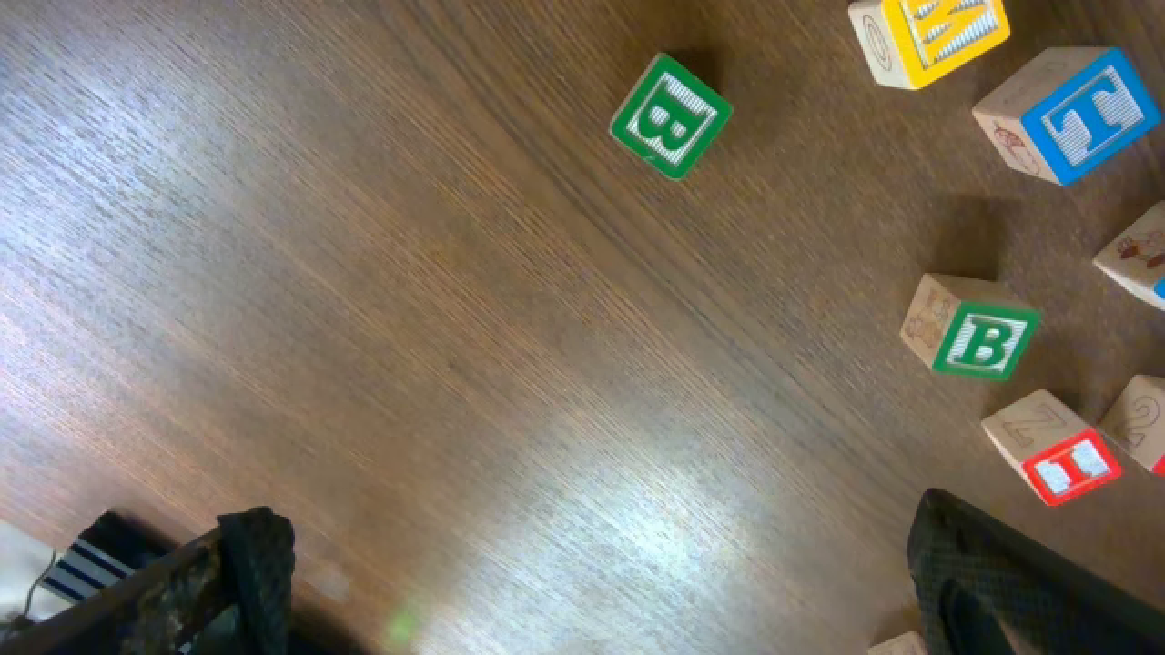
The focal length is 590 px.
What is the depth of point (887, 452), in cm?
27.8
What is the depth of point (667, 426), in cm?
28.1
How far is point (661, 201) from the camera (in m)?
0.235
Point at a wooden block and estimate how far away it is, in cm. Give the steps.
Location: (1069, 110)
Edges: (1031, 60), (1102, 161)
Size in pixels = sqrt((1102 - 1031)^2 + (161 - 60)^2) = 123 px
True size: about 4.1 cm
Distance from the camera = focal length * true size / size in pixels = 590 * 4.1 / 123 = 19.7 cm
